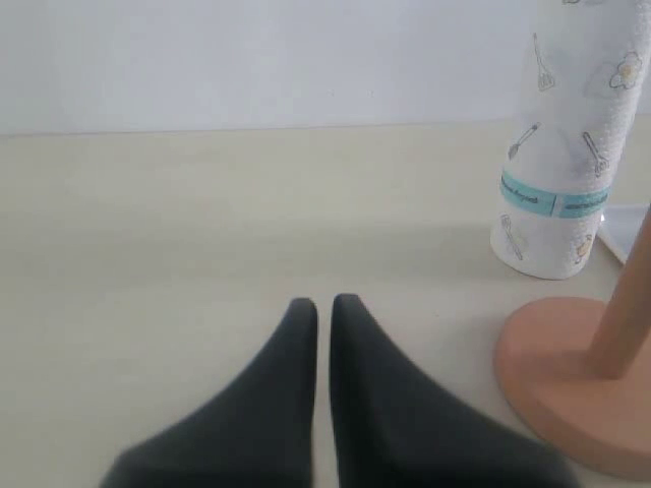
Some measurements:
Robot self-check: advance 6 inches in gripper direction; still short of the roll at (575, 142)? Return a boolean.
True
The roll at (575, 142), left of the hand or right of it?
Right.
